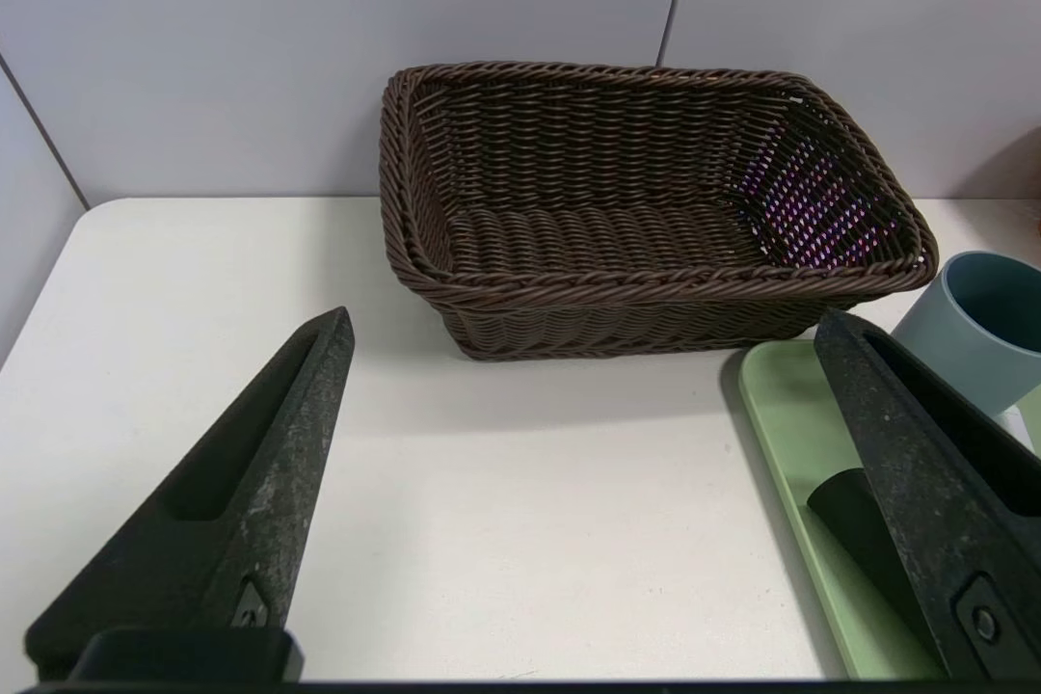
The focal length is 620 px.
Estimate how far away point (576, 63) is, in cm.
40.9
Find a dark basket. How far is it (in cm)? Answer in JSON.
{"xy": [629, 203], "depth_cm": 47.1}
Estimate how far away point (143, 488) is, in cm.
31.4
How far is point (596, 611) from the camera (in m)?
0.29
